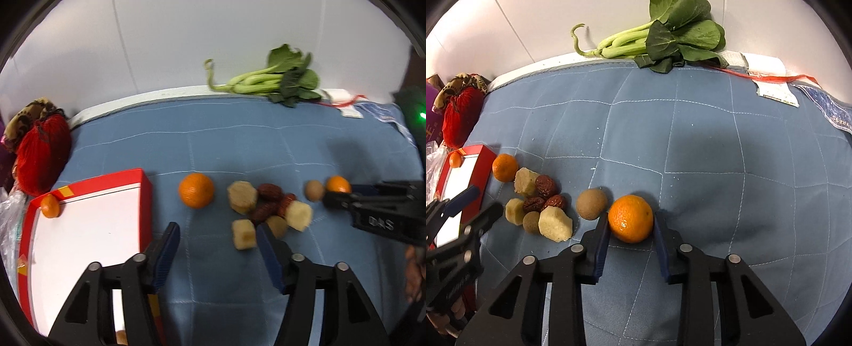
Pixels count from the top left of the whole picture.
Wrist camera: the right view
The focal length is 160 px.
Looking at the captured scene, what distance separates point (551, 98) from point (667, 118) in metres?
0.164

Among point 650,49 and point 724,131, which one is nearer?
point 724,131

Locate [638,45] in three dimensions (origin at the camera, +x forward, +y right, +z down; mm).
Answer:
(168, 10, -171)

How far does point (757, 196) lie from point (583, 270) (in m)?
0.134

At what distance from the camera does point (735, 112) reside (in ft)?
0.428

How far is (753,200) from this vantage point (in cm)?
10.2

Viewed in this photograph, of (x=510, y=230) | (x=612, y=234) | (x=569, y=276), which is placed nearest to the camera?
(x=569, y=276)

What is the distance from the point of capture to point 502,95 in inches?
9.67

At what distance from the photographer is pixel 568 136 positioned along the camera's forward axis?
0.535 feet

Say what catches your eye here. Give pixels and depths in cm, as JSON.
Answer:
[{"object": "brown longan", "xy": [591, 203], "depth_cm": 12.0}, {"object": "tangerine", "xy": [631, 226], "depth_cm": 10.2}, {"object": "blue quilted cloth", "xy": [719, 146], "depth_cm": 12.3}]

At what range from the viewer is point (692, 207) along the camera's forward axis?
0.373ft

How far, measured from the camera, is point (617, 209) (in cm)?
10.7

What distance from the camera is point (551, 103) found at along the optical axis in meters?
0.190

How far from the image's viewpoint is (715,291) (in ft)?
0.297

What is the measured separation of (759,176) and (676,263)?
10.3 cm

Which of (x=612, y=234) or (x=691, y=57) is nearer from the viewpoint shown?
(x=612, y=234)

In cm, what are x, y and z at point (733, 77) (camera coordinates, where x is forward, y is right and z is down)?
(14.7, 12.8, -12.1)

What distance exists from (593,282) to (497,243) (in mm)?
161
